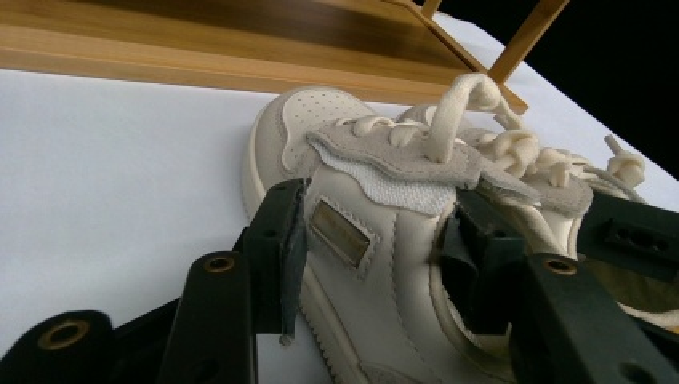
Q1. Say which is nearer to the lens: the spot at pixel (112, 69) or the spot at pixel (146, 183).
A1. The spot at pixel (146, 183).

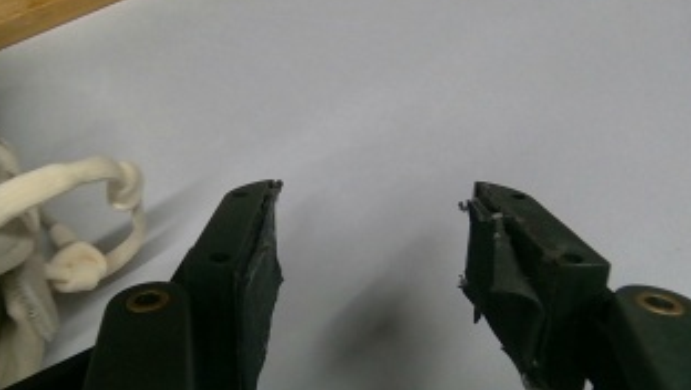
Q2. Say which is nearer to the lens: the spot at pixel (160, 247) or the spot at pixel (663, 116).
A2. The spot at pixel (160, 247).

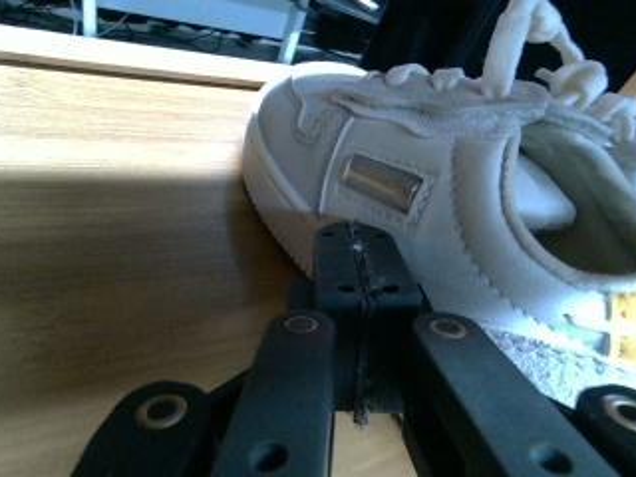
Q3. Say which is nearer to the lens: the spot at pixel (40, 56) or the spot at pixel (489, 317).
A3. The spot at pixel (489, 317).

